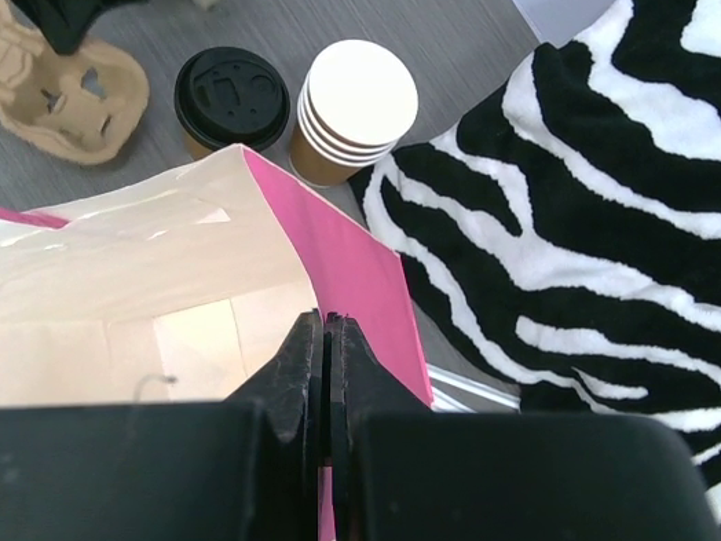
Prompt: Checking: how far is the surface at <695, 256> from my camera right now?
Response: Somewhere near 16.2 inches.

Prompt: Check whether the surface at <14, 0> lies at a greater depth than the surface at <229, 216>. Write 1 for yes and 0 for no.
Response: 1

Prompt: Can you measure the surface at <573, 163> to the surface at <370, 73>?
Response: Looks like 6.9 inches.

